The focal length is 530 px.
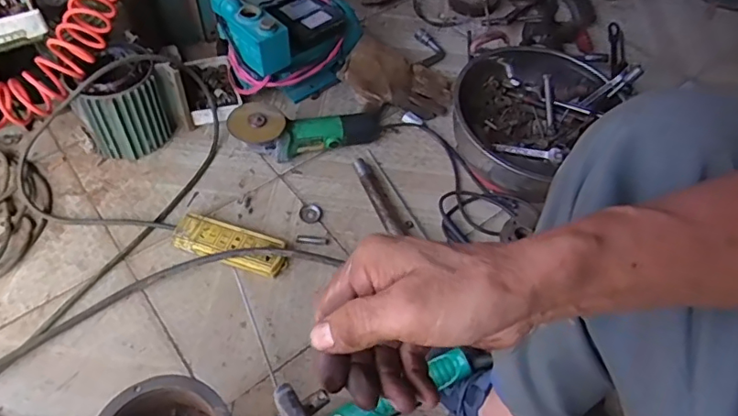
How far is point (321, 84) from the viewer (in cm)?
113.8

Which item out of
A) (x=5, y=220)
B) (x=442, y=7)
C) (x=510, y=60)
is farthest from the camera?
(x=442, y=7)

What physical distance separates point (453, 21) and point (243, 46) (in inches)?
26.03

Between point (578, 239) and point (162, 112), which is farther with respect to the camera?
point (162, 112)

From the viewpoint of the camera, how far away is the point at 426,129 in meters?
1.088

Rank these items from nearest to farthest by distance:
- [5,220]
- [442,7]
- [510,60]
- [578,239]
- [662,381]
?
[578,239] < [662,381] < [5,220] < [510,60] < [442,7]

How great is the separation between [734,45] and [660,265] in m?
1.418

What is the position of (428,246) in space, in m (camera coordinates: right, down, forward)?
(0.031, 0.020, 0.285)

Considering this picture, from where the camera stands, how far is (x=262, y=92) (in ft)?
3.530

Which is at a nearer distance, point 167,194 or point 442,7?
point 167,194

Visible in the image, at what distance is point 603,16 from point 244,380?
52.28 inches

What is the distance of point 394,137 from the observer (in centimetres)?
107.4

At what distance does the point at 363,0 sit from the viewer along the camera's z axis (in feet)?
4.427

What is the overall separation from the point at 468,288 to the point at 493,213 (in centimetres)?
72.8

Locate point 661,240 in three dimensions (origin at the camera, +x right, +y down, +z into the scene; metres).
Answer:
(0.157, 0.017, 0.297)

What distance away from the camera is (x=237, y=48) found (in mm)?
946

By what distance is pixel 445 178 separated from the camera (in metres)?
1.018

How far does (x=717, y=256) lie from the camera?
1.005 ft

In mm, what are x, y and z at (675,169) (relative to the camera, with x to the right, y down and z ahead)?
(210, -28, 377)

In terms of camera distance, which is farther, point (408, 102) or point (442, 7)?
point (442, 7)

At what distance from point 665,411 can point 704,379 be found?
34 mm

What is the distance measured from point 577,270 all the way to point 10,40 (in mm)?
929

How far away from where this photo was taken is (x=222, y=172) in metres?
0.982
